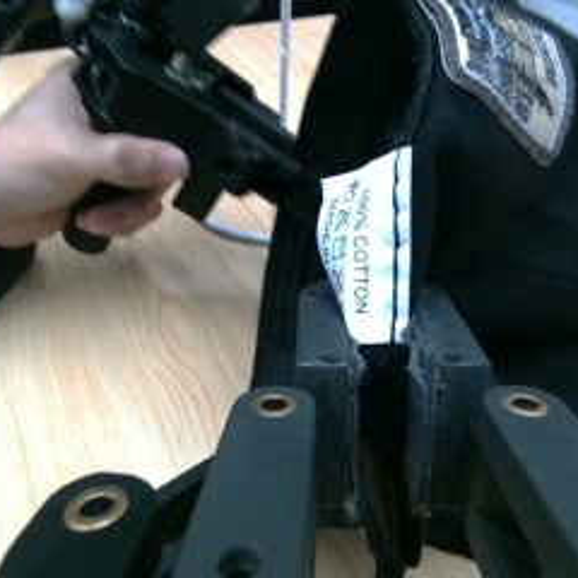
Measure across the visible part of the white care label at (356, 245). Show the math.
Physical size ≈ 1.6 cm
Edges: (319, 245), (410, 245)
Size in pixels = 410 - 319 = 91 px
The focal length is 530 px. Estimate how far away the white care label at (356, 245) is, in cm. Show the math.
Distance = focal length × physical size / size in pixels = 530 × 1.6 / 91 = 9.3 cm
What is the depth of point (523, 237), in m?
0.107
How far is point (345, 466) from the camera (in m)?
0.079
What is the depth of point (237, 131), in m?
0.211
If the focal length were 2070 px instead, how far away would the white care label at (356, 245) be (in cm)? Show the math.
Distance = focal length × physical size / size in pixels = 2070 × 1.6 / 91 = 36.4 cm
